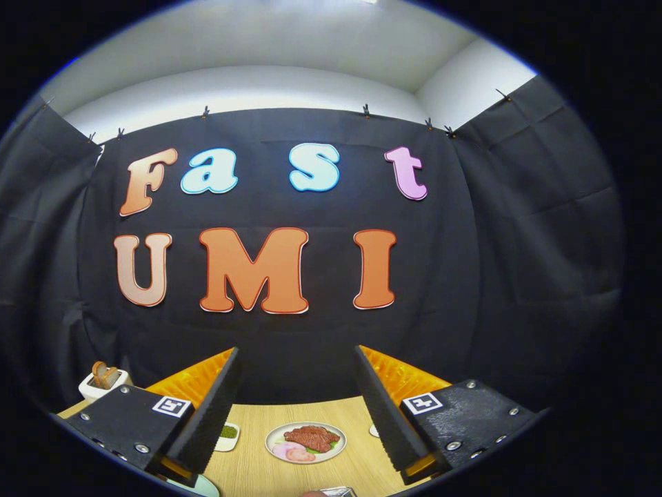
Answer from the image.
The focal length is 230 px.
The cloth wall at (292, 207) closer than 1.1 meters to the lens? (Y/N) Y
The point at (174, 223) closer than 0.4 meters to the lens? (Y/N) N
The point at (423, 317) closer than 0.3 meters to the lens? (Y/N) N
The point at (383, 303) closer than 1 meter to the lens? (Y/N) Y
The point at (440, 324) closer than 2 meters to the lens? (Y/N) Y
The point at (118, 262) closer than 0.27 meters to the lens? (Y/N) N
